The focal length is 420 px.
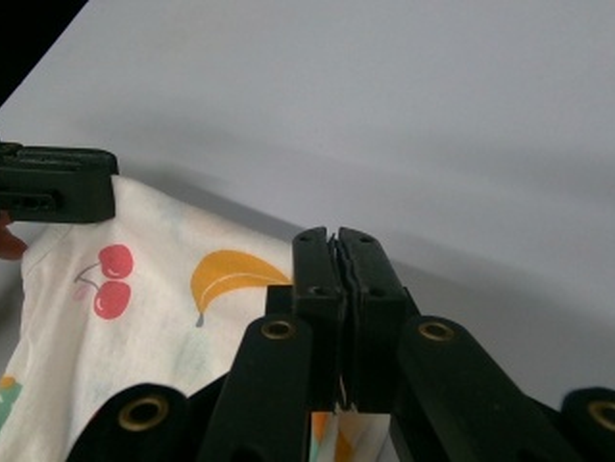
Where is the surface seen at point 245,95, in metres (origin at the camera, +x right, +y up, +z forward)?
(-0.036, 0.077, 0.237)

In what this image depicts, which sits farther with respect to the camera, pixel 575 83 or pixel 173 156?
pixel 173 156

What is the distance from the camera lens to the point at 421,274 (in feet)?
0.463

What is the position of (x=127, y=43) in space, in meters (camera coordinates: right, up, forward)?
(-0.153, 0.160, 0.348)

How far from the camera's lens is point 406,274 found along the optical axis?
0.144 meters

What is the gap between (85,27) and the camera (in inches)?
16.18

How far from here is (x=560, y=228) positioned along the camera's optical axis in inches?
5.11

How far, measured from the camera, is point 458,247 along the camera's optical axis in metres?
0.140

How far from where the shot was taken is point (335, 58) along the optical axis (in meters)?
0.217

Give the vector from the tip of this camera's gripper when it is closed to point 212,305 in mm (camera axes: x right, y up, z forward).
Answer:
(-38, -20, 34)

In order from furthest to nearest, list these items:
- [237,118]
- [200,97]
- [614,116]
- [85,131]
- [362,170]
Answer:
[85,131] → [200,97] → [237,118] → [362,170] → [614,116]

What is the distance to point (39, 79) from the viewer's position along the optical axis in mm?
398

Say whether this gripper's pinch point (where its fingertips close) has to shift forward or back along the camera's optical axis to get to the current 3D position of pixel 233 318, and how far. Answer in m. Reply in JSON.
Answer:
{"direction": "forward", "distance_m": 0.026}

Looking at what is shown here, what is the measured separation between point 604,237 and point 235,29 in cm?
24.7

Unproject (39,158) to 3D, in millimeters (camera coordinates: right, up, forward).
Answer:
(-116, 31, 175)

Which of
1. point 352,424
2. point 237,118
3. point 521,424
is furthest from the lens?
point 237,118

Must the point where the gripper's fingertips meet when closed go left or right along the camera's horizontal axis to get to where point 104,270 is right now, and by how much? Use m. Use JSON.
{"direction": "left", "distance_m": 0.089}

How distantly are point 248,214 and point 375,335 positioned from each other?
124 mm

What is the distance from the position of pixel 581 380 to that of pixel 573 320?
0.052ft

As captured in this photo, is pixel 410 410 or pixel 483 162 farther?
pixel 483 162

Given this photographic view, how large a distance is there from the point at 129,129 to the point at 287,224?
0.162 metres

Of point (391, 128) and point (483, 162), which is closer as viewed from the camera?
point (483, 162)

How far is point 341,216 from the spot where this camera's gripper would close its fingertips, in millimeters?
57

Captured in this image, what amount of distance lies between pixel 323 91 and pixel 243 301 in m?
0.121

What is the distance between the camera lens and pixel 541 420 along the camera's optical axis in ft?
0.172

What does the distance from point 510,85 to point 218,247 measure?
12.7 cm

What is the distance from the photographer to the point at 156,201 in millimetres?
168
